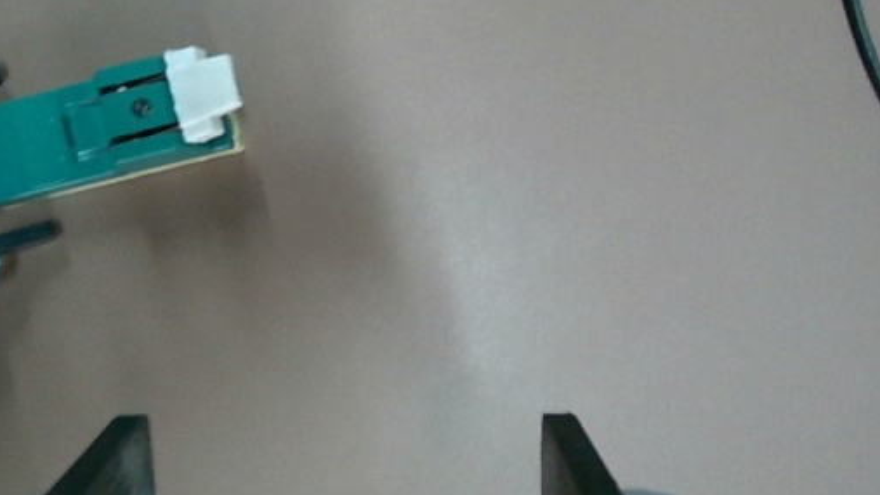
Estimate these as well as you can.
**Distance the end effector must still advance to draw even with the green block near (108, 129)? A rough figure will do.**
0.13 m

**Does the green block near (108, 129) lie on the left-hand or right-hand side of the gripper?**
left

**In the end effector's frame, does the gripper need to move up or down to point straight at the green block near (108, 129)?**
up

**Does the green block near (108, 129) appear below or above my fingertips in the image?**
above

